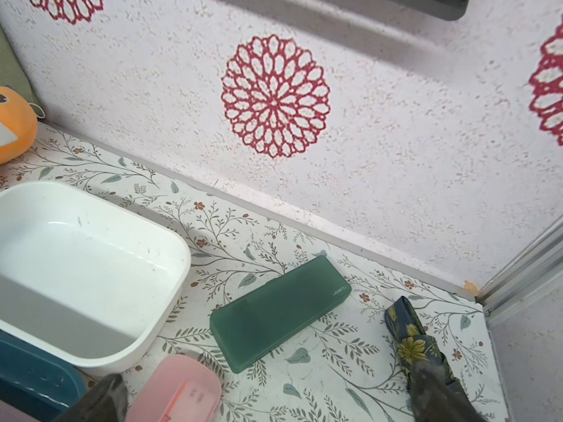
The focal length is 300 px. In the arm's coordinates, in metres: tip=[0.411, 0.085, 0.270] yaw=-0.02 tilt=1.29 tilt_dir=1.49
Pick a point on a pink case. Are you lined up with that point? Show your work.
Pink case: pixel (171, 413)
Where the gripper would land if lowered straight down: below the image
Offset right in the image ≈ -0.049 m
Offset up in the image ≈ 0.058 m
Image right, in the arm's axes = (cos(yaw), sin(yaw)) = (cos(-0.02), sin(-0.02)) = (1.000, -0.020)
Image up, in the arm's axes = (-sin(yaw), cos(yaw)) = (0.020, 1.000)
Move = offset right · image right + offset up · image up = -0.049 · (1.000, -0.020) + 0.058 · (0.020, 1.000) = (-0.048, 0.059) m
Goal = tip + move = (0.411, 0.085) + (-0.048, 0.059) = (0.363, 0.144) m
Distance to move = √((-0.048)² + 0.059²) = 0.076 m
Lined up (within 0.02 m)? 0.076 ≥ 0.02, so no
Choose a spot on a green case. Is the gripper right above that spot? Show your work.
Green case: pixel (259, 320)
Where the gripper would land if lowered straight down: below the image
Offset right in the image ≈ 0.035 m
Offset up in the image ≈ 0.159 m
Image right, in the arm's axes = (cos(yaw), sin(yaw)) = (cos(-0.02), sin(-0.02)) = (1.000, -0.020)
Image up, in the arm's axes = (-sin(yaw), cos(yaw)) = (0.020, 1.000)
Move = offset right · image right + offset up · image up = 0.035 · (1.000, -0.020) + 0.159 · (0.020, 1.000) = (0.038, 0.158) m
Goal = tip + move = (0.411, 0.085) + (0.038, 0.158) = (0.449, 0.243) m
Distance to move = √(0.038² + 0.158²) = 0.163 m
Lined up (within 0.02 m)? 0.163 ≥ 0.02, so no
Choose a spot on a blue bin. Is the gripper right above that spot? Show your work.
Blue bin: pixel (32, 380)
Where the gripper would land if lowered straight down: below the image
Offset right in the image ≈ -0.185 m
Offset up in the image ≈ 0.075 m
Image right, in the arm's axes = (cos(yaw), sin(yaw)) = (cos(-0.02), sin(-0.02)) = (1.000, -0.020)
Image up, in the arm's axes = (-sin(yaw), cos(yaw)) = (0.020, 1.000)
Move = offset right · image right + offset up · image up = -0.185 · (1.000, -0.020) + 0.075 · (0.020, 1.000) = (-0.183, 0.079) m
Goal = tip + move = (0.411, 0.085) + (-0.183, 0.079) = (0.228, 0.164) m
Distance to move = √((-0.183)² + 0.079²) = 0.199 m
Lined up (within 0.02 m)? 0.199 ≥ 0.02, so no
